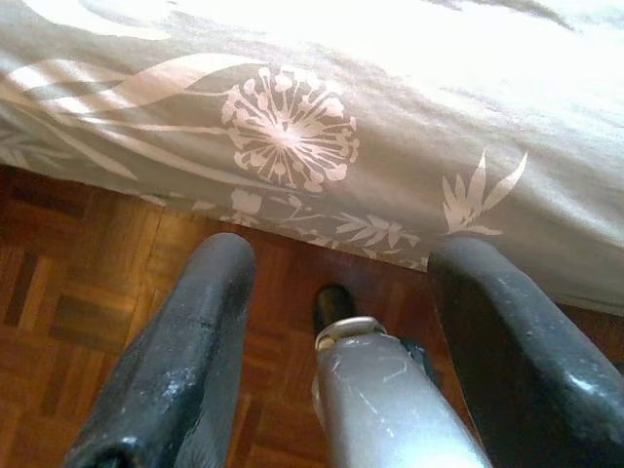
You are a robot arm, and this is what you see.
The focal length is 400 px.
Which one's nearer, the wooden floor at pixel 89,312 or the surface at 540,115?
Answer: The surface at 540,115 is nearer the lens.
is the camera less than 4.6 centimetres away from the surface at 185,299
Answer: No.
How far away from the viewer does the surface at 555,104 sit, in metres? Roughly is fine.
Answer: Estimated at 0.22 metres.
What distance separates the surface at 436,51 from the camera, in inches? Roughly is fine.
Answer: About 9 inches.
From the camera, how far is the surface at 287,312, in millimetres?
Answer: Estimated at 687 millimetres.
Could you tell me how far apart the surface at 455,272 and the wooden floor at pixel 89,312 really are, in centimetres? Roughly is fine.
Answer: It comes to 75 centimetres.
